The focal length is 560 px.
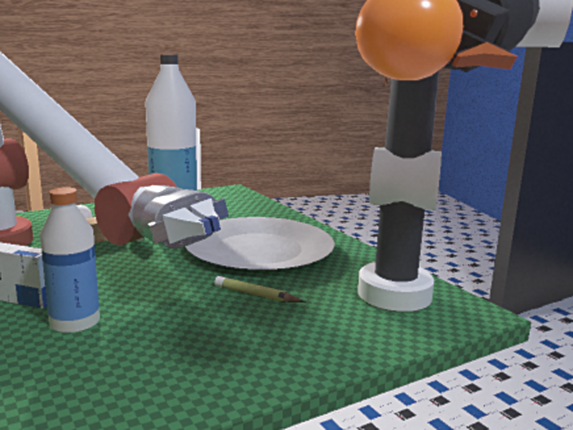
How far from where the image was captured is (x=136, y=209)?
0.702 meters

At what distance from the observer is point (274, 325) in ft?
2.247

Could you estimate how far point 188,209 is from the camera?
66.0cm

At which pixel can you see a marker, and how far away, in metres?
(255, 289), 0.753 metres

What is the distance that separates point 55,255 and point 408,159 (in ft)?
1.425

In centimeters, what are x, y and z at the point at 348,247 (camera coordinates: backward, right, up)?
(-95.1, 10.4, -5.5)

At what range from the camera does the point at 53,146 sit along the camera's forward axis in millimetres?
777

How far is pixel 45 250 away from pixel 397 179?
0.427m

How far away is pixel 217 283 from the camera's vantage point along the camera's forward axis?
0.776 m

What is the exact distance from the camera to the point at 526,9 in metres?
0.451

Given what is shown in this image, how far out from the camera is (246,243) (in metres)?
0.941

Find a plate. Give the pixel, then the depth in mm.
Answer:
(263,243), 944 mm

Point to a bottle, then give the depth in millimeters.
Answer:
[68,264], 621 millimeters

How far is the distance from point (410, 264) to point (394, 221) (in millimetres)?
63

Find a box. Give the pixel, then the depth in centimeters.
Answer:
(16,274), 69.3 centimeters

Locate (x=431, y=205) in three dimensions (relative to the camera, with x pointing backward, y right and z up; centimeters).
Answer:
(-70.2, 17.7, 1.1)

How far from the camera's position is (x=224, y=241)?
37.38 inches
